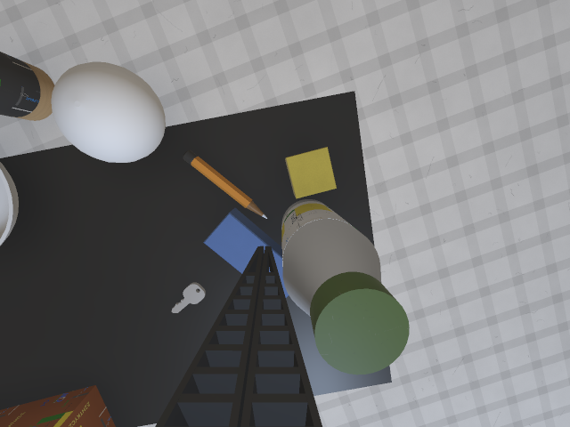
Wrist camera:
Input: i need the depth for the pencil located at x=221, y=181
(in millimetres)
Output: 215 mm
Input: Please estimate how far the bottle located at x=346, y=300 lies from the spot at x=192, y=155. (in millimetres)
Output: 181 mm
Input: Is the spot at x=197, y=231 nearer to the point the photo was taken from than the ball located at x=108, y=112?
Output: no
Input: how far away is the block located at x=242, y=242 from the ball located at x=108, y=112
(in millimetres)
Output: 123 mm
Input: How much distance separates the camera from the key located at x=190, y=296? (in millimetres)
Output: 238 mm
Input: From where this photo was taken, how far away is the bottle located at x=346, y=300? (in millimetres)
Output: 77 mm
